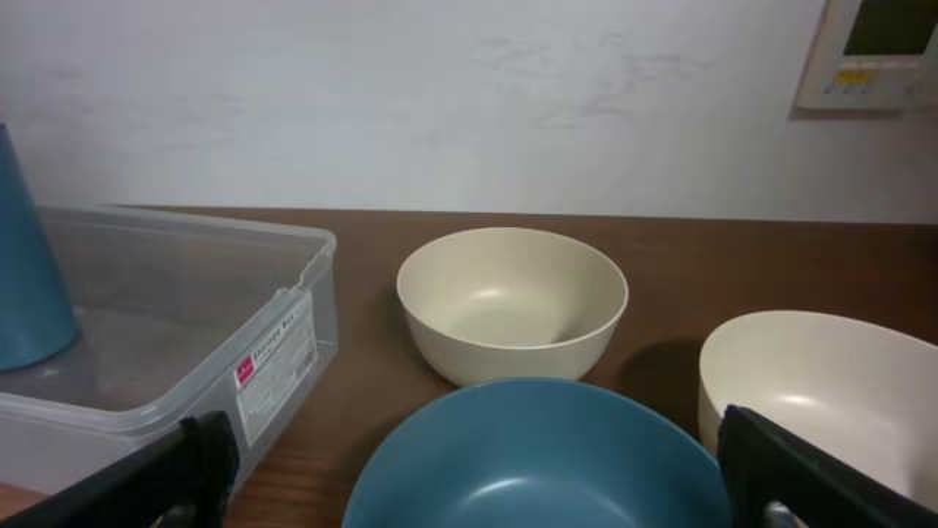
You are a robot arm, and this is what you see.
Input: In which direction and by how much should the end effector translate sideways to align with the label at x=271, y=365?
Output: Roughly 4.4 inches to the left for the label at x=271, y=365.
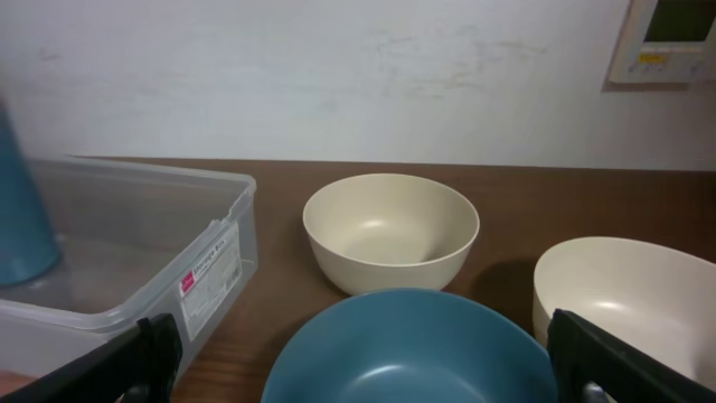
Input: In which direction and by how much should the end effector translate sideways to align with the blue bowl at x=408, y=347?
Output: Roughly 1.5 inches to the right for the blue bowl at x=408, y=347.
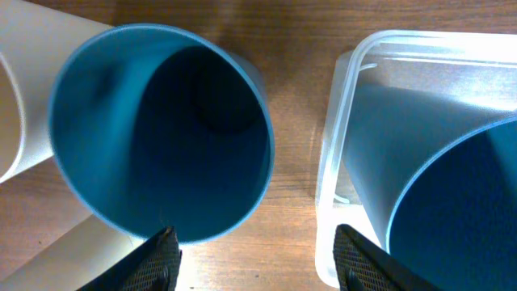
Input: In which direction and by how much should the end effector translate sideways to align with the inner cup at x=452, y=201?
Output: Roughly 4.7 inches to the right for the inner cup at x=452, y=201.
